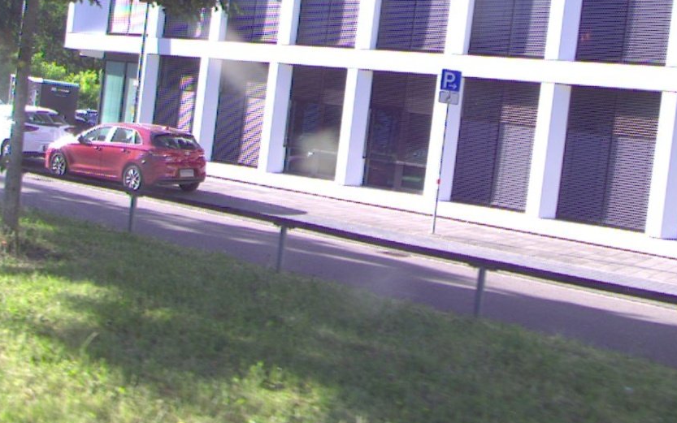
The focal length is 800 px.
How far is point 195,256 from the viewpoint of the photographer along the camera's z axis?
9.76 metres

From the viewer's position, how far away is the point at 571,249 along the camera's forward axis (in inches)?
637

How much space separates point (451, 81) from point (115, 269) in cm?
981

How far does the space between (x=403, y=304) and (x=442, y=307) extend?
111 cm

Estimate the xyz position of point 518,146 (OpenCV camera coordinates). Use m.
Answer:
(4.16, -1.44, 18.08)

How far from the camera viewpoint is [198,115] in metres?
23.9

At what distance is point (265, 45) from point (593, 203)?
10479 mm

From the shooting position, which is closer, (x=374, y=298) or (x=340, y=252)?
(x=374, y=298)

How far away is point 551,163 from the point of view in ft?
57.2

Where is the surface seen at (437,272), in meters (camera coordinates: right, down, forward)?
(1.51, 0.89, 12.10)

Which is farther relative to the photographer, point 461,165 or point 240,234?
point 461,165

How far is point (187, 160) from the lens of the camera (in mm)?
18616

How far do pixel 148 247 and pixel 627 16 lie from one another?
38.4ft

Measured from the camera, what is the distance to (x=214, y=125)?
23.9 metres

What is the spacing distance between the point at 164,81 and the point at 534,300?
17651 millimetres

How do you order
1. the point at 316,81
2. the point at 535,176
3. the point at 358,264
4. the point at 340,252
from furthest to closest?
1. the point at 316,81
2. the point at 535,176
3. the point at 340,252
4. the point at 358,264

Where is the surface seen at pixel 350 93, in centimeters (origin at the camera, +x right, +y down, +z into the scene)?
(35, -293, 2059)

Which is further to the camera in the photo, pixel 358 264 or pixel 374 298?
pixel 358 264

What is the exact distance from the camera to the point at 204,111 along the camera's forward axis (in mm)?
23830

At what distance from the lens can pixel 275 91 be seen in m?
22.1

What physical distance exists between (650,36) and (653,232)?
3.98 meters

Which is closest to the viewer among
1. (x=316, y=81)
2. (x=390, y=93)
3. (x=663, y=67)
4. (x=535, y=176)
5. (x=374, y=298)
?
(x=374, y=298)

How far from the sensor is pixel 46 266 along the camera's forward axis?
742cm
